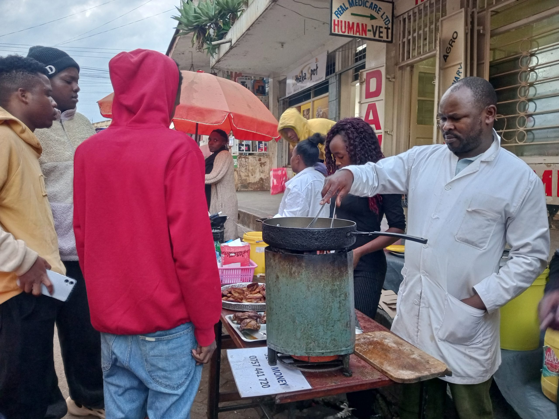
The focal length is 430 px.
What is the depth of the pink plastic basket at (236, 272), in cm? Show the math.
Opposite edges: (219, 274), (256, 266)
Real size ≈ 26.7 cm
Size in the image = sqrt((256 - 219)^2 + (274 - 266)^2) = 38 px
Distance = focal length * real size / size in the image = 430 * 26.7 / 38 = 302.1 cm
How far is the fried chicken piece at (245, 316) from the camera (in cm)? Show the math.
Opposite edges: (232, 318), (260, 315)
Real size ≈ 14.8 cm
Size in the image = sqrt((260 - 232)^2 + (318 - 315)^2) = 28 px
Distance = focal length * real size / size in the image = 430 * 14.8 / 28 = 227.3 cm
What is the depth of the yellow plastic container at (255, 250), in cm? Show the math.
Opposite edges: (251, 231), (265, 273)
Real size ≈ 33.6 cm
Size in the image = sqrt((265 - 251)^2 + (273 - 231)^2) = 44 px
Distance = focal length * real size / size in the image = 430 * 33.6 / 44 = 328.4 cm
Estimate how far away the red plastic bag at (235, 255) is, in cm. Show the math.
Opposite edges: (221, 254), (249, 254)
Real size ≈ 19.7 cm
Size in the image = 249 - 221 = 28 px
Distance = focal length * real size / size in the image = 430 * 19.7 / 28 = 302.5 cm
